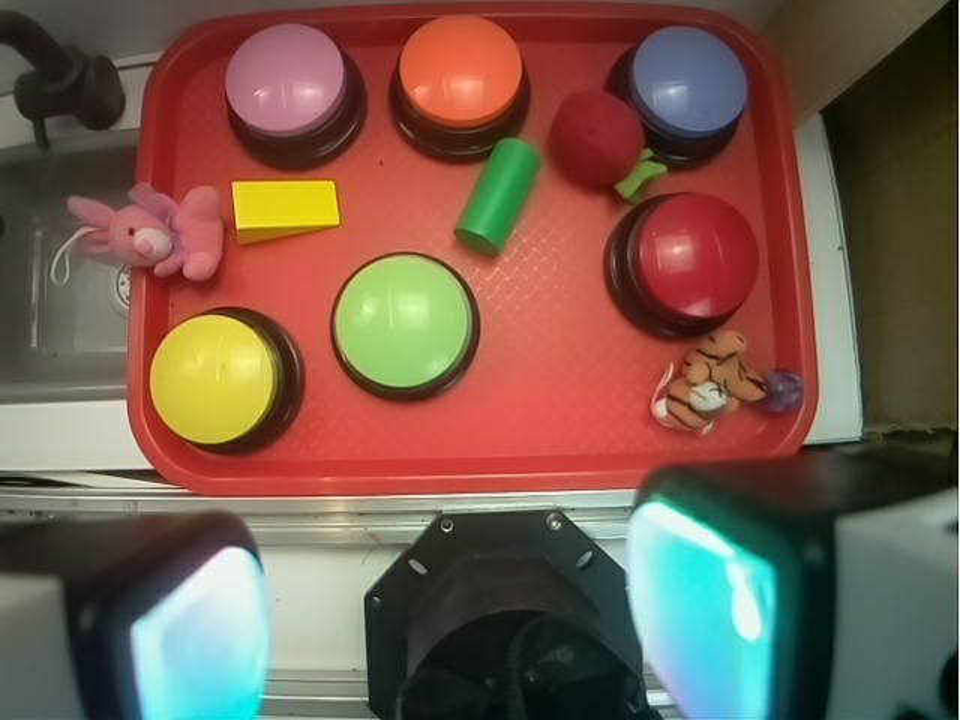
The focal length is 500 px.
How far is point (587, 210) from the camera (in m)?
0.30
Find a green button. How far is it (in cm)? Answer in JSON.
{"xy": [405, 320], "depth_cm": 26.5}
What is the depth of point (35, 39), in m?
0.24
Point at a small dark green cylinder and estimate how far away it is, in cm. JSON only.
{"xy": [500, 195], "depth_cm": 27.7}
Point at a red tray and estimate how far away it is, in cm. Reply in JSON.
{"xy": [554, 399], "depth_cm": 29.7}
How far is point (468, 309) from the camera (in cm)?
27.3
